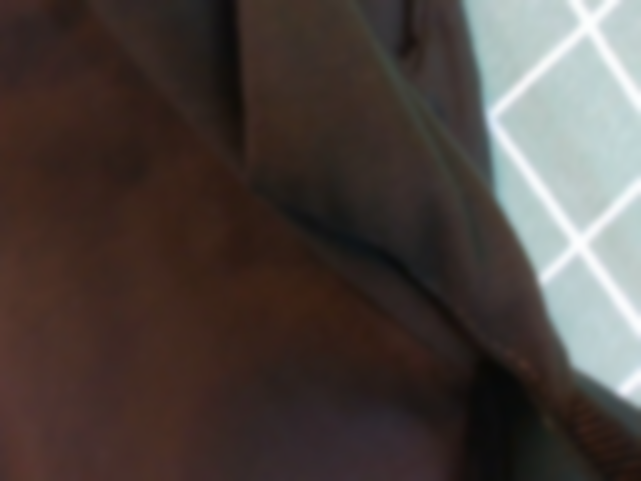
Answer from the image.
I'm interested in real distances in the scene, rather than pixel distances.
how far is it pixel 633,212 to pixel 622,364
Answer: Around 47 mm.
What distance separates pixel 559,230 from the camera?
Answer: 180 mm, roughly.
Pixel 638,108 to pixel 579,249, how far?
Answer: The distance is about 44 mm.
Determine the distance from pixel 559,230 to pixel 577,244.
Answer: It's about 8 mm.
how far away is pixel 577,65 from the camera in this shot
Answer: I'd estimate 175 mm.
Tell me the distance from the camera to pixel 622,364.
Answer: Looks like 191 mm.
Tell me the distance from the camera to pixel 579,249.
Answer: Depth: 183 mm.
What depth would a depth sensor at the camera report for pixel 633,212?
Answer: That's 186 mm.
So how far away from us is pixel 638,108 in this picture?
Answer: Close to 181 mm.
